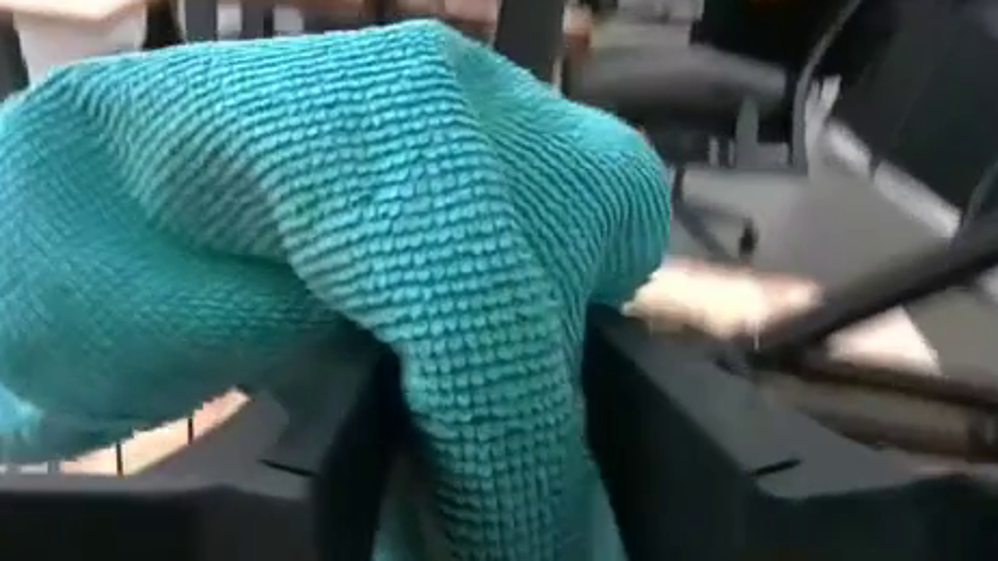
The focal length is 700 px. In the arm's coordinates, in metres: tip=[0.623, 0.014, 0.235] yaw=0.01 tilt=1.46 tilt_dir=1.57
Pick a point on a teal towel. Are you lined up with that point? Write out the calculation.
Teal towel: at (301, 212)
Going straight down, the gripper lands at: (497, 338)
Gap right in the image ≈ -0.030 m
Gap up in the image ≈ -0.012 m (measured in the arm's xy plane; from this camera angle, the point appears above the landing spot)
Image right, in the arm's axes = (cos(yaw), sin(yaw)) = (cos(0.01), sin(0.01)) = (1.000, 0.010)
Image up, in the arm's axes = (-sin(yaw), cos(yaw)) = (-0.010, 1.000)
Move = gap right * image right + gap up * image up = -0.030 * (1.000, 0.010) + (-0.012) * (-0.010, 1.000) = (-0.030, -0.012) m
New position = tip + move = (0.623, 0.014) + (-0.030, -0.012) = (0.593, 0.002) m
Length of the move = sqrt((-0.030)^2 + (-0.012)^2) = 0.032 m
Lined up (within 0.02 m)? 0.032 >= 0.02, so no
